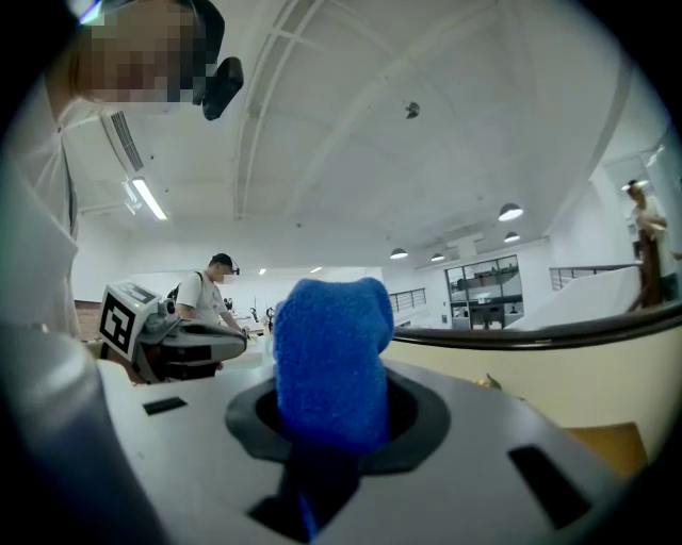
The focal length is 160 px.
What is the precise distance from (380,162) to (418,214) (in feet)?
7.199

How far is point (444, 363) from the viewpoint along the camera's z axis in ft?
1.536

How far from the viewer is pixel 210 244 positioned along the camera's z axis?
3142mm

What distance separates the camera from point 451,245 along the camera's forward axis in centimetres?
501.6

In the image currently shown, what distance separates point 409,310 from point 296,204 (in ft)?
17.744

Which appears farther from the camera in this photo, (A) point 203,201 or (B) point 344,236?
(B) point 344,236

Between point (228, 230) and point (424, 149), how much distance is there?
14.596 feet

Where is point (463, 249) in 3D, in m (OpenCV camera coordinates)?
(4.100, -0.831, 4.670)

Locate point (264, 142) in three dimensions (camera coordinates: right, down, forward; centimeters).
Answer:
(-114.5, -196.4, 185.2)

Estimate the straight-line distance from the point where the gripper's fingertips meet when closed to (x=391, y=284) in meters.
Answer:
5.970

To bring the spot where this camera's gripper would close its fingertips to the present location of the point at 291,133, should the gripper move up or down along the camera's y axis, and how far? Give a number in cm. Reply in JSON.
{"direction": "up", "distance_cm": 210.6}

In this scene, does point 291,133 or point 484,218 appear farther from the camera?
point 484,218

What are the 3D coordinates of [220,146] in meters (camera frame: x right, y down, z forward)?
(-1.721, -1.808, 1.578)

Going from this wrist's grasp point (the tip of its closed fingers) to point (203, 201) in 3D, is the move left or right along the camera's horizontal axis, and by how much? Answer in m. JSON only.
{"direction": "left", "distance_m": 2.825}

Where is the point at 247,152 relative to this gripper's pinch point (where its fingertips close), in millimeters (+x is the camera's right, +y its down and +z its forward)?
(-1366, -1827, 1708)

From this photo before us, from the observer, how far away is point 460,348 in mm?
432

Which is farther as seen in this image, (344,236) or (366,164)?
(344,236)

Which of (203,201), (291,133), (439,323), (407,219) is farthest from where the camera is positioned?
(439,323)

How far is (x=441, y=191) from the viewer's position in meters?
3.142

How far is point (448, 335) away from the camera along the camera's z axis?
508 millimetres

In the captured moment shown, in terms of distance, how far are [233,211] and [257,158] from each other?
152.9cm

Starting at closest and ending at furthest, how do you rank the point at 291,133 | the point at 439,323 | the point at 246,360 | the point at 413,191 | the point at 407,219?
the point at 246,360 → the point at 291,133 → the point at 413,191 → the point at 407,219 → the point at 439,323

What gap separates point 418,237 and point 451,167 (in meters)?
3.054

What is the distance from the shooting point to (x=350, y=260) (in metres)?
4.644

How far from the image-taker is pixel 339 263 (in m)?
4.498

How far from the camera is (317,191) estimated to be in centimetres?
321.0

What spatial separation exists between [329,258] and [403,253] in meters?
2.051
